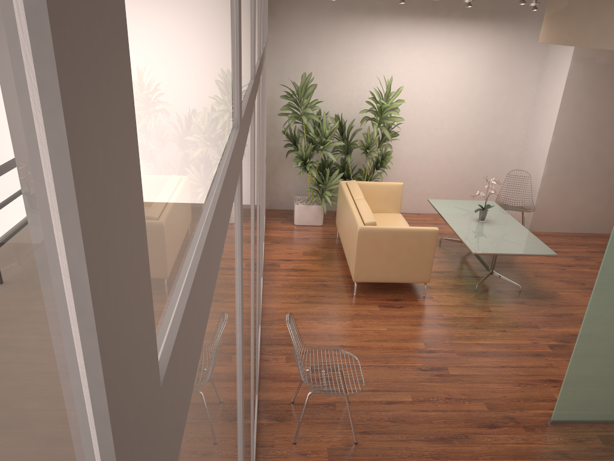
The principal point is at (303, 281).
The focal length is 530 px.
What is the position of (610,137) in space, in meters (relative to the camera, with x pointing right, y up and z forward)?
(4.28, 2.01, 7.37)

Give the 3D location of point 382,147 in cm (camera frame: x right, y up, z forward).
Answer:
(113, 190, 746)

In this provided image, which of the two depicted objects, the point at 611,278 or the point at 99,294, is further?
the point at 611,278

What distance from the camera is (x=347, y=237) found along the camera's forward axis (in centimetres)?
623

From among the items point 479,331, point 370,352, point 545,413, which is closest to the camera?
point 545,413

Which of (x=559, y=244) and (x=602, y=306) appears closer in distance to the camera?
(x=602, y=306)

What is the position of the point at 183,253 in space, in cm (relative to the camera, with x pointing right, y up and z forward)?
(-11, 3, 48)

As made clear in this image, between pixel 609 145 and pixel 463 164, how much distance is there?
198cm

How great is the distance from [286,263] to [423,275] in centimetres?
170

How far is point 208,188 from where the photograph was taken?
670mm

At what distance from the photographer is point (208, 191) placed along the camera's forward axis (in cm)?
67

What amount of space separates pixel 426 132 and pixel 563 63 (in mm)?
1965

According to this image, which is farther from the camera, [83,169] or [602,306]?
[602,306]

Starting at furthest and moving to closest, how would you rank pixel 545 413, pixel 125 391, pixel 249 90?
pixel 545 413 → pixel 249 90 → pixel 125 391

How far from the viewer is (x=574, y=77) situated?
699 cm

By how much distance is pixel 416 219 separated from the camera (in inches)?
324

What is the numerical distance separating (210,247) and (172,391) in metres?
0.27

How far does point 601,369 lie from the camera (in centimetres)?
388

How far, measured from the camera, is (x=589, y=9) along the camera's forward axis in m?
3.67

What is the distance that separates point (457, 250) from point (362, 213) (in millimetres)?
1986

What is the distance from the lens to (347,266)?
6.54 m

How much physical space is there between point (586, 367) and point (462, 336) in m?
1.41

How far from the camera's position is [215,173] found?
75 cm
